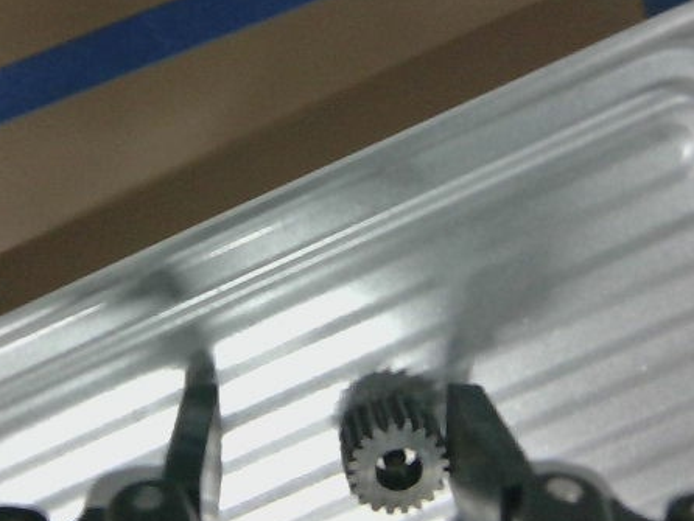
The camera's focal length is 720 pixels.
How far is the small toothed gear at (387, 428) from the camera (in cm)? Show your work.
Real span ≈ 2.8 cm
Edge pixels: (374, 373), (407, 511)
Apparent span = √((407 - 374)² + (511 - 373)²) = 142 px
Depth = focal length × real span / apparent span = 720 × 2.8 / 142 = 14.2 cm
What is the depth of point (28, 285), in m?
0.15
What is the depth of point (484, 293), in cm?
15.2
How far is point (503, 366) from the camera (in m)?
0.16
